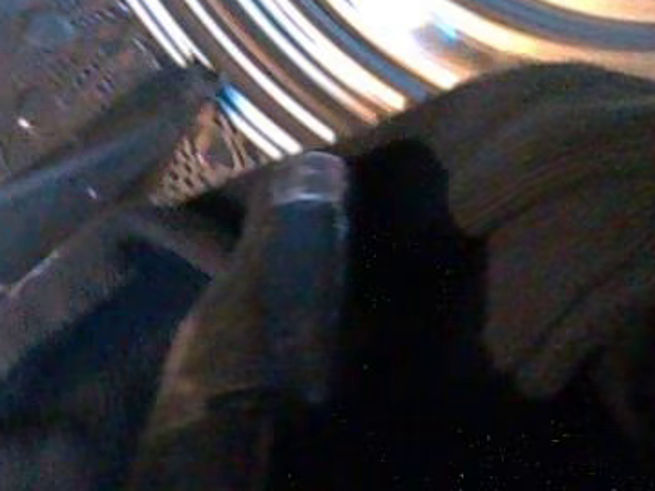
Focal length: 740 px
From the lens, the spot at (650,20) is about three hundred fifty-one millimetres away.
Along the camera's viewing axis, the spot at (4,167) is three hundred twenty-six millimetres out.
Of the pair the spot at (478,83) and the spot at (238,11), the one farther out is the spot at (238,11).
